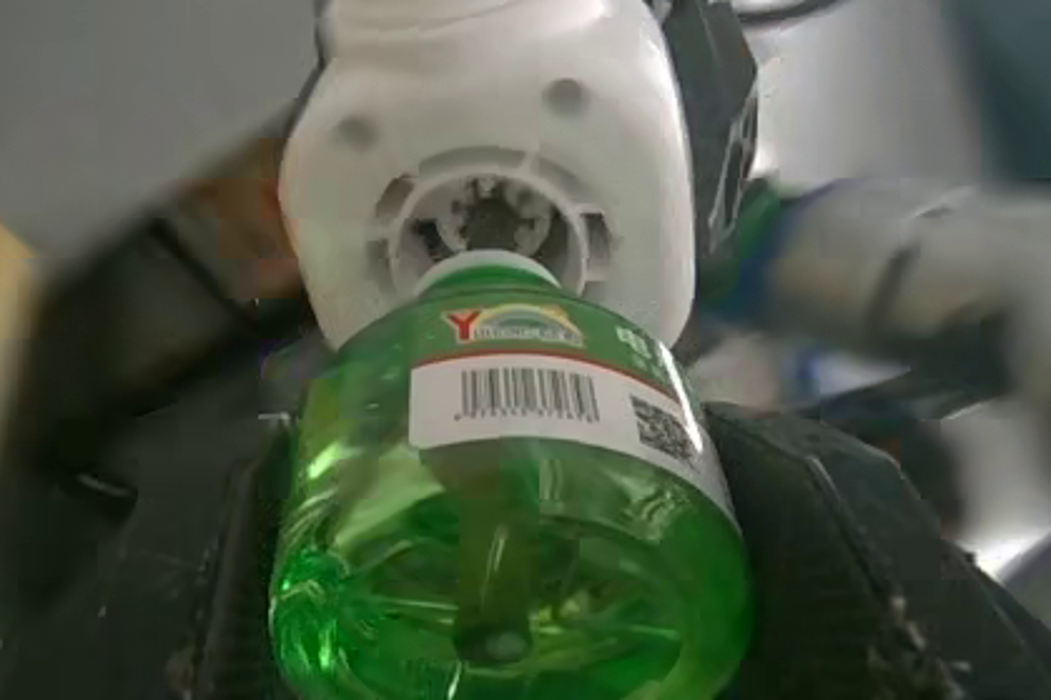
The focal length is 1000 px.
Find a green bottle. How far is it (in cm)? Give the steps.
Position in the image: (510, 573)
Endpoints: (295, 479), (743, 554)
Apparent size = √((743 − 295)² + (554 − 479)²) = 454 px
Physical size ≈ 3.7 cm
Distance from the camera = focal length × physical size / apparent size = 1000 × 3.7 / 454 = 8.1 cm
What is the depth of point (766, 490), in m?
0.083
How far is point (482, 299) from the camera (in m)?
0.095
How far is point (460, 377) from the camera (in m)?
0.083
